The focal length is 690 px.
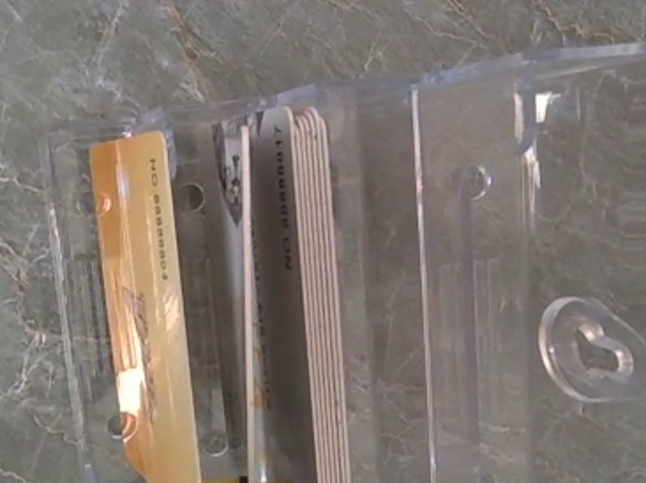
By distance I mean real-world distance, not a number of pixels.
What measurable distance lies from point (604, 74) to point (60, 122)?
15.7 cm

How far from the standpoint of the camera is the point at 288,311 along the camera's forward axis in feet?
0.398

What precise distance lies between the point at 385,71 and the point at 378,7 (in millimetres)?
17

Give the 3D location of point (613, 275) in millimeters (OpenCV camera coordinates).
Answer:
(90, 11, 222)

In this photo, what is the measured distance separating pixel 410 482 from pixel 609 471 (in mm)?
68

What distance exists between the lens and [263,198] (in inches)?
4.89

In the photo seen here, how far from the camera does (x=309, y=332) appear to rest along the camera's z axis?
0.117m

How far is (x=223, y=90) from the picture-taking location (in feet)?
0.607

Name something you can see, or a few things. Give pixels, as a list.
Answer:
- clear box (546, 284)

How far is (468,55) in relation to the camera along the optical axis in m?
0.202

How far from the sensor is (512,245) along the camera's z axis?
0.695 feet

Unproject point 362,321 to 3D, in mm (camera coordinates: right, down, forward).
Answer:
(11, 23, 201)

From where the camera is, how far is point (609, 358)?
0.732ft

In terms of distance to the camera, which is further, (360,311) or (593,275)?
(593,275)

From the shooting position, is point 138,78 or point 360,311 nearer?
point 138,78

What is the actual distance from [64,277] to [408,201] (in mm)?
98

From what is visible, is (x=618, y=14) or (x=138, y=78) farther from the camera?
(x=618, y=14)

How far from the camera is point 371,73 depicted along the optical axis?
7.68 inches
